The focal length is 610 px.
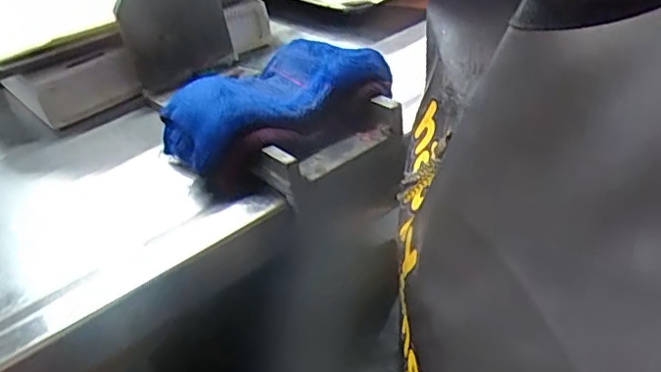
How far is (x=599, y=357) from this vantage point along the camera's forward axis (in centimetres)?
13.8

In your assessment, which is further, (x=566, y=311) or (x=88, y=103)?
(x=88, y=103)

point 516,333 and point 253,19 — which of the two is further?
point 253,19

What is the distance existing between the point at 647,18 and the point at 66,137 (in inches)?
20.69

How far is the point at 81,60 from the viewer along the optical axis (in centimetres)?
57.9

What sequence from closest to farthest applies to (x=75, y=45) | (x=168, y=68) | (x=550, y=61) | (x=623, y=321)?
(x=623, y=321) → (x=550, y=61) → (x=168, y=68) → (x=75, y=45)

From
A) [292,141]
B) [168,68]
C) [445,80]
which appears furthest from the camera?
[168,68]

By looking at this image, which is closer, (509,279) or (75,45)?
(509,279)

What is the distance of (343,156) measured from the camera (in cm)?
42.8

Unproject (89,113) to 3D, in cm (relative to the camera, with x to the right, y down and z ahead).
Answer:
(-23.2, -7.0, 58.6)

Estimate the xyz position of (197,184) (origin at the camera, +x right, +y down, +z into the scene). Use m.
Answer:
(-0.101, -0.001, 0.461)

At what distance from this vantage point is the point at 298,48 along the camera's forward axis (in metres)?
0.490

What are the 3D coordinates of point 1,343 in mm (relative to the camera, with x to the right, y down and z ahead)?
(-188, 90, 348)

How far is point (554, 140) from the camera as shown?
159 millimetres

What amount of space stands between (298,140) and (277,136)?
15 millimetres

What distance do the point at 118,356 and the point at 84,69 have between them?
30.8cm

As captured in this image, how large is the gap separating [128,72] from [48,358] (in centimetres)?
34.1

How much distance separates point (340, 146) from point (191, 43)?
207 millimetres

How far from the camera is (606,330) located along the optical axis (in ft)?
0.449

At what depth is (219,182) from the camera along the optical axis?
1.453 feet

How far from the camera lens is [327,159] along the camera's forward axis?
0.428 m

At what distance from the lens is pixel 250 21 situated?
631 millimetres

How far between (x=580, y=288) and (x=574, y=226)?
1.5 centimetres
